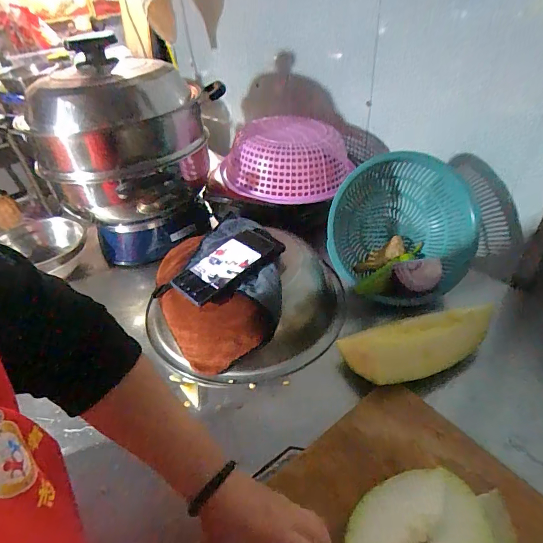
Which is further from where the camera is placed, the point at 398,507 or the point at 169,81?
the point at 169,81

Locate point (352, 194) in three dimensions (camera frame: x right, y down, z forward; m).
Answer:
(0.152, -0.144, 0.695)

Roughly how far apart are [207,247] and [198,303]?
0.431 feet

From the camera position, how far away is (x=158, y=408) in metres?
0.376

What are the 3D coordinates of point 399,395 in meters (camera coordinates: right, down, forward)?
(0.173, 0.168, 0.502)

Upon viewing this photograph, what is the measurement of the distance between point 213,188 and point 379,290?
0.425 metres

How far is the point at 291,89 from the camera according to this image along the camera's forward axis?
1026mm

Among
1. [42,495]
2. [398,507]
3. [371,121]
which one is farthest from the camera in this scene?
[371,121]

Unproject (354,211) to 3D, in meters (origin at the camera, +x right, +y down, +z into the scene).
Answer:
(0.160, -0.115, 0.720)

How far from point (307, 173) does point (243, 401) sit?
0.446 m

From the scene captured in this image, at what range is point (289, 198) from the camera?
0.760m

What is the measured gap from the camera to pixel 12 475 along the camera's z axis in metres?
0.194

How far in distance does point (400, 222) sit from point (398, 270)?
152 mm

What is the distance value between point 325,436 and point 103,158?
0.617m

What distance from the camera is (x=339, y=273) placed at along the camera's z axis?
26.34 inches

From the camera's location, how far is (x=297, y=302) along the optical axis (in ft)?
2.057

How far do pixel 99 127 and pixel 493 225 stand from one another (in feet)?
2.587

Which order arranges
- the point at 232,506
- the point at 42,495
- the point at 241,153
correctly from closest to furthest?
1. the point at 42,495
2. the point at 232,506
3. the point at 241,153

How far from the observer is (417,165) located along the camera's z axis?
68.3 cm

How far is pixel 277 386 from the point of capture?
568mm

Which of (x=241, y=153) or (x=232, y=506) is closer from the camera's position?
(x=232, y=506)

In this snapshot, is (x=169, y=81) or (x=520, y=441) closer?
(x=520, y=441)

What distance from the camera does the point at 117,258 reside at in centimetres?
83.9
